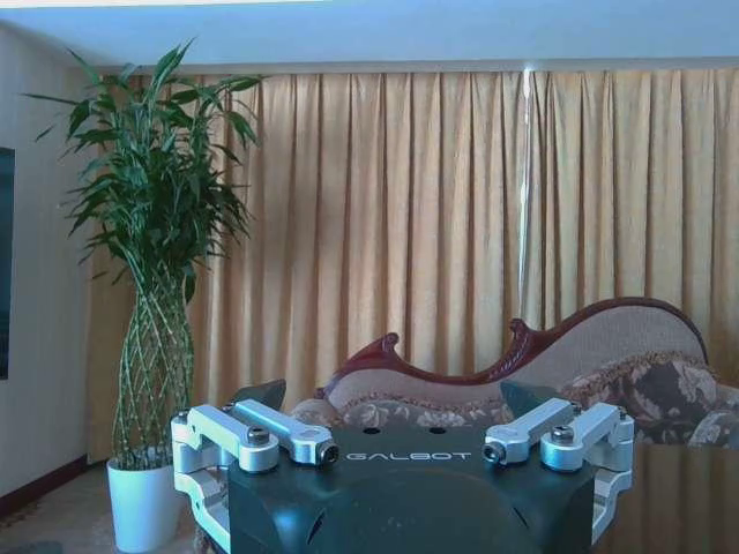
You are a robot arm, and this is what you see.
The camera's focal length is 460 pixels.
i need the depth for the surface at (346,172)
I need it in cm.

263.2

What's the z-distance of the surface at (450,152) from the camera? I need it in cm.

259.2

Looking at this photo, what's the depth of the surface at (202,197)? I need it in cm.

192.6

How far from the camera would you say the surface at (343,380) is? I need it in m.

2.018

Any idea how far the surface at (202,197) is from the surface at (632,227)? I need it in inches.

89.1

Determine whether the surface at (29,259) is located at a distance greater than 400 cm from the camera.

no

